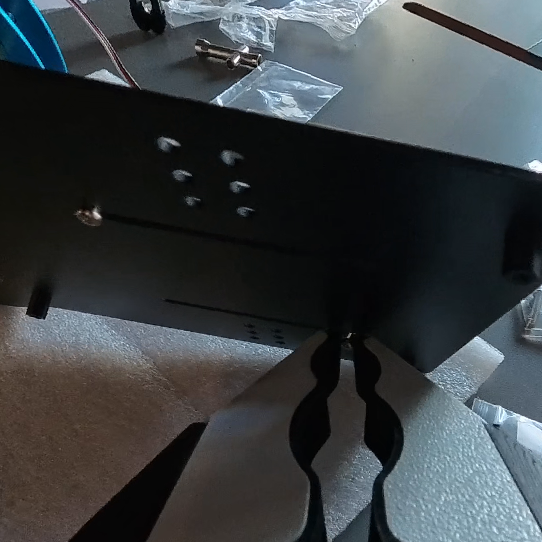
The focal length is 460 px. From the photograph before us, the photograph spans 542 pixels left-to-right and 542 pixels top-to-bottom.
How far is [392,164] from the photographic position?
72mm

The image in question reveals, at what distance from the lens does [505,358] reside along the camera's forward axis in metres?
0.185

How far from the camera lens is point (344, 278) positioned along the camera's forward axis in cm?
11.0

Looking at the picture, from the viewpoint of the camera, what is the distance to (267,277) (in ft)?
0.396

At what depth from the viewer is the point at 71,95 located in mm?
80

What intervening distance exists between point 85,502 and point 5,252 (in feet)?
0.267

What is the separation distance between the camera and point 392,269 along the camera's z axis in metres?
0.099

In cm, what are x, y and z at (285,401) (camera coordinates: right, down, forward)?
(0.4, 2.9, 9.9)

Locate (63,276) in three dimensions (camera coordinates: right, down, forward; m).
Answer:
(-0.061, 0.004, 0.156)

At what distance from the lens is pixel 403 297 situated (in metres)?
0.111

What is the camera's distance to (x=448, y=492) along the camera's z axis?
0.069m

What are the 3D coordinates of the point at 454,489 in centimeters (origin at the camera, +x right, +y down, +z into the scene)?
(3.1, 3.7, 6.9)

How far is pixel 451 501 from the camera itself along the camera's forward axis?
0.067 m
